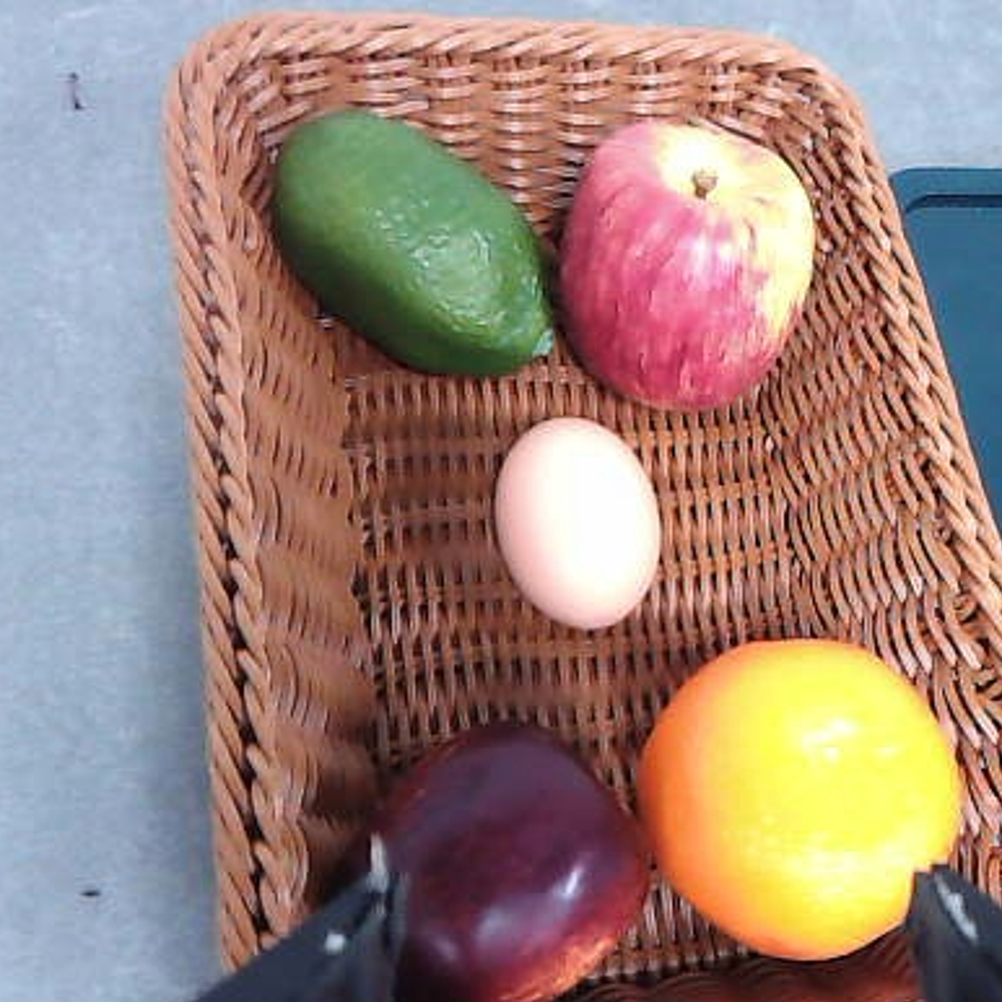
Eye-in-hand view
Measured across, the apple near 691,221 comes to 7 cm.
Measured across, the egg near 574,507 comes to 4 cm.
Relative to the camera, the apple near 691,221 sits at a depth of 30 cm.
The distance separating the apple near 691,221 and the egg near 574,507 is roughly 8 cm.
